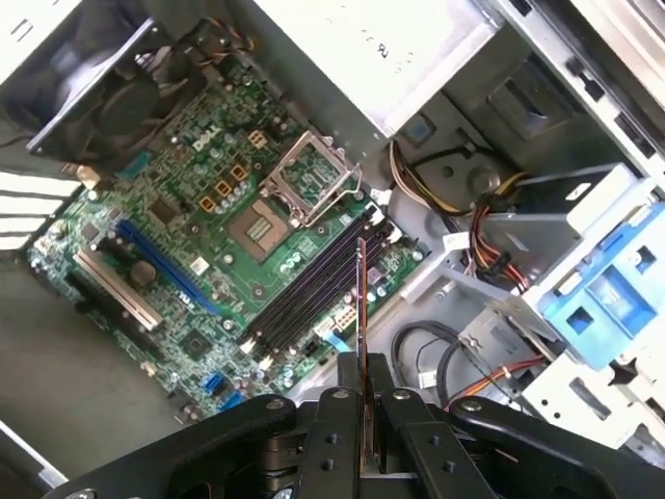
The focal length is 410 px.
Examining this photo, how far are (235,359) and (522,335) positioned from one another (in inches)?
9.35

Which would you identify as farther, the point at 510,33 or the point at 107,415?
the point at 107,415

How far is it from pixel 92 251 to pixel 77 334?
69 millimetres

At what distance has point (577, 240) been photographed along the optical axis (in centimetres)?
21.9

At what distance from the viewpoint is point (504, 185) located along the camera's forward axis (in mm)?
321

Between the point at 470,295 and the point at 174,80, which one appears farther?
the point at 470,295

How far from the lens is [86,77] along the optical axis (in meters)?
0.200

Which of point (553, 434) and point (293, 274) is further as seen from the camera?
point (293, 274)

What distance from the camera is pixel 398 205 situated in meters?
0.359

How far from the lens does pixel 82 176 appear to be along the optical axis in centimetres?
31.7

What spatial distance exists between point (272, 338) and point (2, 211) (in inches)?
8.49

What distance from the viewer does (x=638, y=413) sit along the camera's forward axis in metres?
0.218

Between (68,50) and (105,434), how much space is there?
237 mm

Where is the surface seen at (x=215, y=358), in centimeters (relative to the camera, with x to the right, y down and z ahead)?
(-10.3, 9.0, 35.7)

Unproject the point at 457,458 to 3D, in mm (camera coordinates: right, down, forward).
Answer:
(25, 41, 82)

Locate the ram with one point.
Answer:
(363, 303)

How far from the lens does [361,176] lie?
0.355 metres

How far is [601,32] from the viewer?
188 millimetres
